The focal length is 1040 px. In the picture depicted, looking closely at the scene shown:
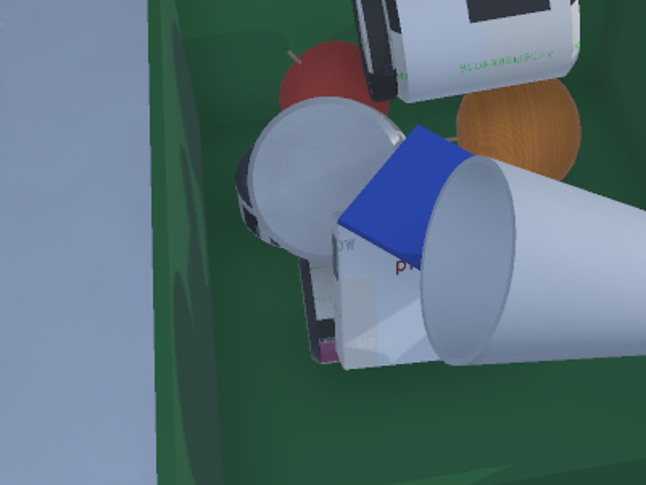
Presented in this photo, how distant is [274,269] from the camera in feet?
2.128

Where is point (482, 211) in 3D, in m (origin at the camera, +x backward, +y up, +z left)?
(-0.456, 0.013, -0.070)

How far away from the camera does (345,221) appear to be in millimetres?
480

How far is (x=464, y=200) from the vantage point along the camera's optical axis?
452 millimetres

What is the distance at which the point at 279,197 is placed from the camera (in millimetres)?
537

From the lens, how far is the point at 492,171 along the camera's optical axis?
0.430 metres

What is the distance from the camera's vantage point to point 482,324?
452 millimetres

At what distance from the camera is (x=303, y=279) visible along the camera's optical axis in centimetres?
56.1

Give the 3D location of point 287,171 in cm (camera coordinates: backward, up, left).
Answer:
(-53.5, 3.6, 1.8)

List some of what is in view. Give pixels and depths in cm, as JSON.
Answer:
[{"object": "jar", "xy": [466, 18], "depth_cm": 54.6}, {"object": "can", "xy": [316, 169], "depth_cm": 53.2}, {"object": "cup", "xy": [559, 271], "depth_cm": 38.9}]

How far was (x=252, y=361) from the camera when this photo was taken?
0.604m
